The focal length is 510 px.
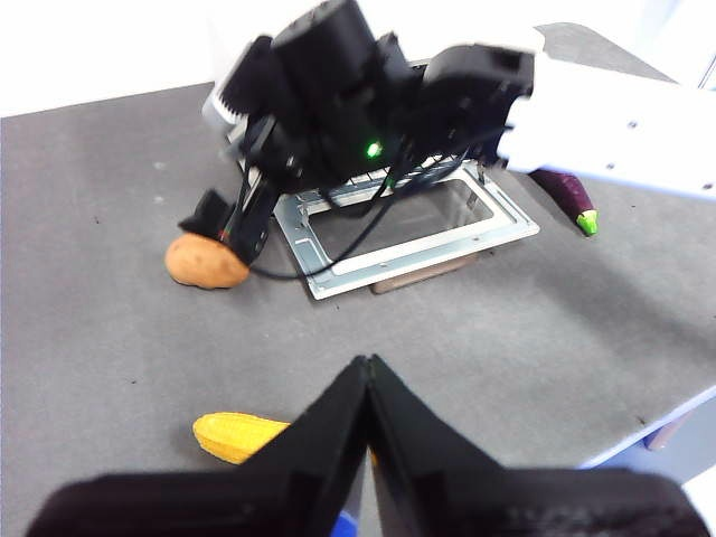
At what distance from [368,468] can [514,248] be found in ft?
1.14

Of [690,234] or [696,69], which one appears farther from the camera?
[696,69]

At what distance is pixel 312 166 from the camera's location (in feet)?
1.39

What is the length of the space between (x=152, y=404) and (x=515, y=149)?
39.4 centimetres

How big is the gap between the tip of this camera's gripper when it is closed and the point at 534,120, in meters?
0.29

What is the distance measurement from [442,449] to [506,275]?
558 mm

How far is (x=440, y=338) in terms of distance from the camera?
1.811 feet

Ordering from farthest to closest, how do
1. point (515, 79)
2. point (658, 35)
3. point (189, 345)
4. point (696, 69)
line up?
point (696, 69) > point (658, 35) > point (189, 345) > point (515, 79)

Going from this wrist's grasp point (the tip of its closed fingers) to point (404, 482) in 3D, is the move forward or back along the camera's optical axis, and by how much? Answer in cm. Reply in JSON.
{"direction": "back", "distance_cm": 4.7}

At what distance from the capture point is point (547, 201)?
2.342 feet

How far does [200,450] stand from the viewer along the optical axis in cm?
45.7

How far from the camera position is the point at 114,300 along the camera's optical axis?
0.56 meters

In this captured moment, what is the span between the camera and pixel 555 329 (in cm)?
57.0

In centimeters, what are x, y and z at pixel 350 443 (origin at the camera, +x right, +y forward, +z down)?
(-0.3, 9.6, 3.3)

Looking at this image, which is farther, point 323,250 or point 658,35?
point 658,35

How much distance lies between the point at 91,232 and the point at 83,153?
16.4 centimetres

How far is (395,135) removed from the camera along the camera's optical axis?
1.295ft

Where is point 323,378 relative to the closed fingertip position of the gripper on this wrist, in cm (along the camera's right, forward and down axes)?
(-4.4, 38.9, 8.1)

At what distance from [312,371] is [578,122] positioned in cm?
33.2

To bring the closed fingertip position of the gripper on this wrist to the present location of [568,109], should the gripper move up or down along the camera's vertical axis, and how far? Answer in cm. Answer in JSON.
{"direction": "up", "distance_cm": 13.8}

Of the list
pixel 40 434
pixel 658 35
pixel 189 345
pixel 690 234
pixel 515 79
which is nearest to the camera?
pixel 515 79

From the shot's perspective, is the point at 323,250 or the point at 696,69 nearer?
the point at 323,250

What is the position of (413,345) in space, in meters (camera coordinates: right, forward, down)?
(0.050, 0.544, 0.082)

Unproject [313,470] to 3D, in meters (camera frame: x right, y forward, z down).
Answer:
(-0.008, 0.077, 0.030)

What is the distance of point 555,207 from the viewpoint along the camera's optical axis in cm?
70.7

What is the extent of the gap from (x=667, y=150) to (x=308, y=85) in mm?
250

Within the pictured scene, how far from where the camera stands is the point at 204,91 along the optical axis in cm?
84.5
